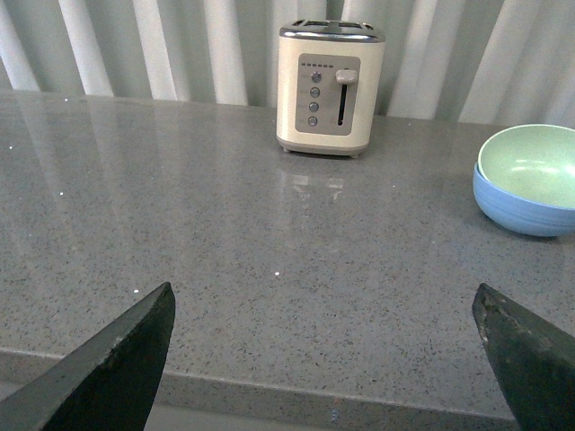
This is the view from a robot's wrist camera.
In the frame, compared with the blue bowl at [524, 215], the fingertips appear lower.
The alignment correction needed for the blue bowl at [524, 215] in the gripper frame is 9.3 inches to the right and 4.3 inches down.
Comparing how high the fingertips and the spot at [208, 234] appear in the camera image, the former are lower.
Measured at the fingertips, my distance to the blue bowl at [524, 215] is 13.9 inches.
